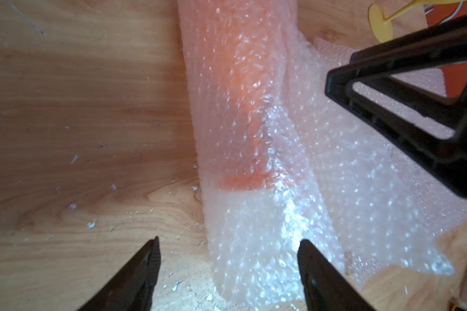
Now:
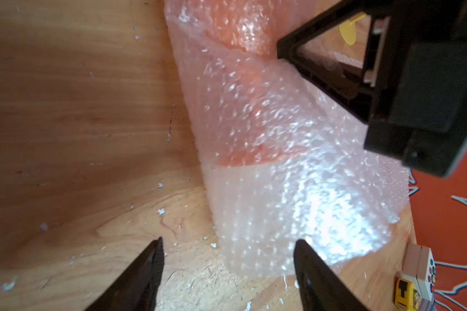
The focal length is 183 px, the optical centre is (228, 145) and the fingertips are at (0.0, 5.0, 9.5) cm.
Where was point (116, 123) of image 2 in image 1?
[164, 115]
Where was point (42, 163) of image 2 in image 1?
[114, 141]
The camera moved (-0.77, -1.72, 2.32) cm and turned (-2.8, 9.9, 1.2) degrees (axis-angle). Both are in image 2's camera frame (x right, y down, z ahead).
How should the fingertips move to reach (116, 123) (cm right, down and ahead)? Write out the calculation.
Same point in image 1: (164, 115)
Lens distortion: small
Corrected for the turn = (164, 115) rotated by (2.8, -9.9, -1.2) degrees = (124, 105)
Parallax in y = 105 − 123 = -18 px
Pixels from centre = 105 − 145 = -40 px
Depth = (focal length × move down − pixels from centre × move ahead) ÷ parallax = (183 × (-1.72) − (-40) × 2.32) ÷ (-18) = (-314.76 − (-92.8)) ÷ (-18) = -221.96 ÷ (-18) = 12.3 cm
Right of the camera = (x − centre x) × depth ÷ focal length = (116 − 228) × 12.3 ÷ 183 = -7.5 cm
Down from the camera = (y − centre y) × depth ÷ focal length = (123 − 145) × 12.3 ÷ 183 = -1.5 cm
From the fingertips = (right, down, depth) − fingertips = (-7.5, -1.5, 12.3) − (0.0, 5.0, 9.5) = (-7.5, -6.5, 2.8) cm
Would closing now pinch that exact spot? no
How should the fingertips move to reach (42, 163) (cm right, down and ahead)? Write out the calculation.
Same point in image 1: (114, 141)
Lens distortion: small
Corrected for the turn = (114, 141) rotated by (2.8, -9.9, -1.2) degrees = (64, 134)
Parallax in y = 134 − 163 = -29 px
Pixels from centre = 134 − 145 = -11 px
Depth = (focal length × move down − pixels from centre × move ahead) ÷ parallax = (183 × (-1.72) − (-11) × 2.32) ÷ (-29) = (-314.76 − (-25.52)) ÷ (-29) = -289.24 ÷ (-29) = 10.0 cm
Right of the camera = (x − centre x) × depth ÷ focal length = (42 − 228) × 10.0 ÷ 183 = -10.2 cm
Down from the camera = (y − centre y) × depth ÷ focal length = (163 − 145) × 10.0 ÷ 183 = 1.0 cm
From the fingertips = (right, down, depth) − fingertips = (-10.2, 1.0, 10.0) − (0.0, 5.0, 9.5) = (-10.2, -4.0, 0.5) cm
Would closing now pinch that exact spot? no
